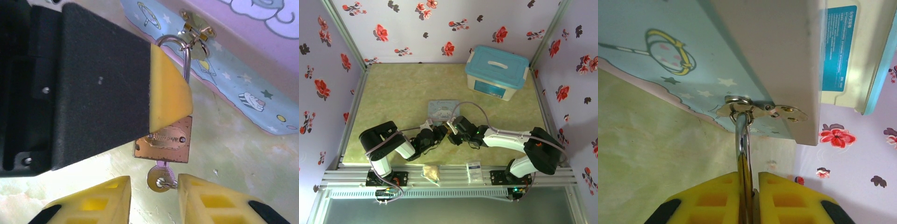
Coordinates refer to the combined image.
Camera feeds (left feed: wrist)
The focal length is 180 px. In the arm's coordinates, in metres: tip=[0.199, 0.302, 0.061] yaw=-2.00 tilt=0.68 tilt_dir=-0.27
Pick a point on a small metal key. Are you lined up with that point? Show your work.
Small metal key: pixel (159, 179)
Going straight down, the gripper lands at: (154, 183)
Offset right in the picture ≈ 0.002 m
Offset up in the picture ≈ 0.002 m
Picture right, in the arm's axes = (cos(yaw), sin(yaw)) = (cos(-2.00), sin(-2.00)) = (-0.416, -0.909)
Picture up, in the arm's axes = (-sin(yaw), cos(yaw)) = (0.909, -0.416)
Move = offset right * picture right + offset up * picture up = 0.002 * (-0.416, -0.909) + 0.002 * (0.909, -0.416) = (0.001, -0.003) m
Goal = tip + move = (0.199, 0.302) + (0.001, -0.003) = (0.200, 0.299) m
Distance to move = sqrt(0.001^2 + (-0.003)^2) = 0.003 m
Lined up (within 0.02 m)? 0.003 < 0.02, so yes
